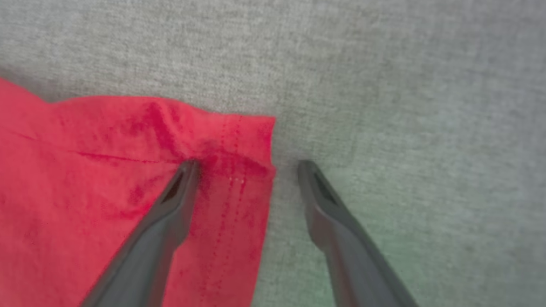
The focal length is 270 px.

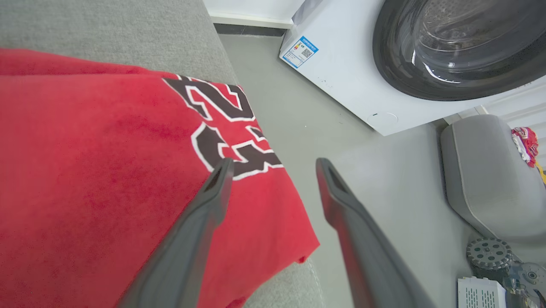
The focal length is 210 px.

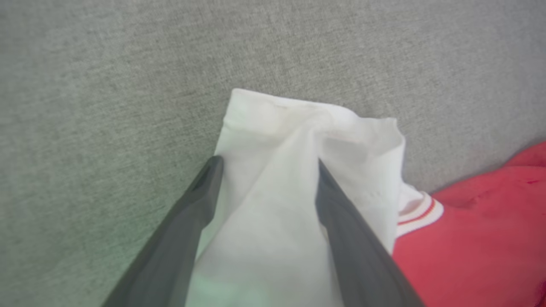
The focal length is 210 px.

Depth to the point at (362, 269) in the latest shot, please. 2.4 inches.
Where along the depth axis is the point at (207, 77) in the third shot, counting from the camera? 3.8 inches.
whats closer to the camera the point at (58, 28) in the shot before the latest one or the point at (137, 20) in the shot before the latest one The point at (58, 28) in the shot before the latest one.
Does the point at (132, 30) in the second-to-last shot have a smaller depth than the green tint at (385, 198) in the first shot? No.
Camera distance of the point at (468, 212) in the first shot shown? 4.0 inches.
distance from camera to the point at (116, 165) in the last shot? 3.6 inches.
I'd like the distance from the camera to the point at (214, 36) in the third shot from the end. 3.7 inches.
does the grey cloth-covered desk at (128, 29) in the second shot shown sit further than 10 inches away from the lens No.
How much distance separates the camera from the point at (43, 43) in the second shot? 4.8 inches.
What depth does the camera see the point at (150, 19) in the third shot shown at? 3.6 inches.
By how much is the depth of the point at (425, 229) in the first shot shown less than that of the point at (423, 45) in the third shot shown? 0.8 inches.
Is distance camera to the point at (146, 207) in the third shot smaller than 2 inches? No.
